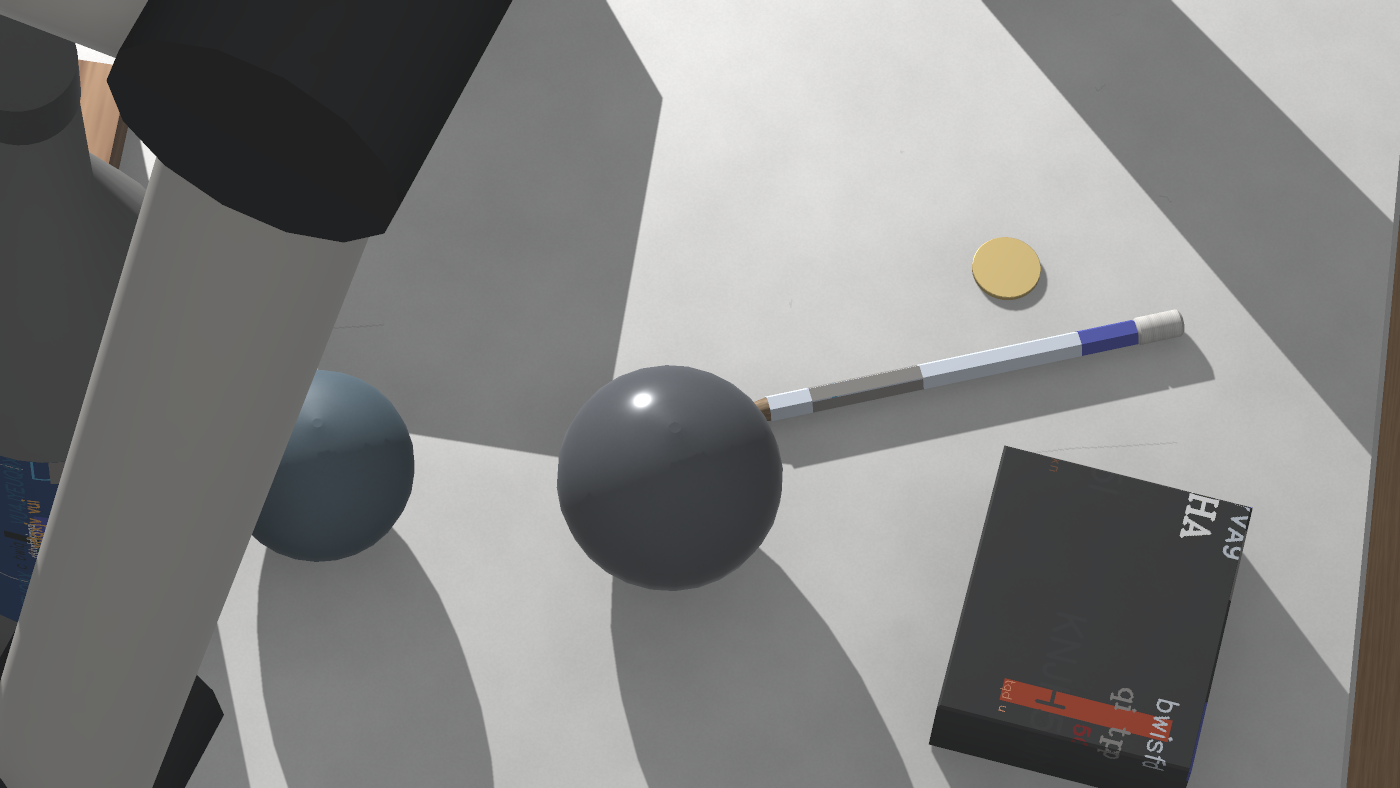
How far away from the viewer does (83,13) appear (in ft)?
3.42

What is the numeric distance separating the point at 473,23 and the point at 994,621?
612mm

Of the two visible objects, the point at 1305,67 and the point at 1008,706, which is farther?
the point at 1305,67

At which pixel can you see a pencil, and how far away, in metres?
(973, 365), 1.682 metres

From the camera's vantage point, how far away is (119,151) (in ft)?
5.58

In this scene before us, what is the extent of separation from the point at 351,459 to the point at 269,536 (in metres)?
0.04

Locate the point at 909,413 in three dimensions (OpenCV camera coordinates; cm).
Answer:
(6.4, 0.6, 168.2)

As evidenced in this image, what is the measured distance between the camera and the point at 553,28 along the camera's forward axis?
5.698 ft

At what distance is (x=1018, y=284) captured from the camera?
5.583 feet

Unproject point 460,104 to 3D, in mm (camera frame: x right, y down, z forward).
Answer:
(-75, -90, 1723)

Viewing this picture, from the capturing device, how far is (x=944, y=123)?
1.73 meters

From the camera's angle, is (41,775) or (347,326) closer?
(41,775)

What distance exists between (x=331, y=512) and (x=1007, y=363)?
219 millimetres

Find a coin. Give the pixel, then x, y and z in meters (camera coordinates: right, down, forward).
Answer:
[1006,268], at (0.094, -0.039, 1.704)

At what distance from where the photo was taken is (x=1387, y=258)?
1.72 metres

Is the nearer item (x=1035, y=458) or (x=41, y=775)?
(x=41, y=775)

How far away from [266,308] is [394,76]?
116 mm

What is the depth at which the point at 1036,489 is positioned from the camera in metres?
1.64

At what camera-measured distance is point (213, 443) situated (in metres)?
1.19
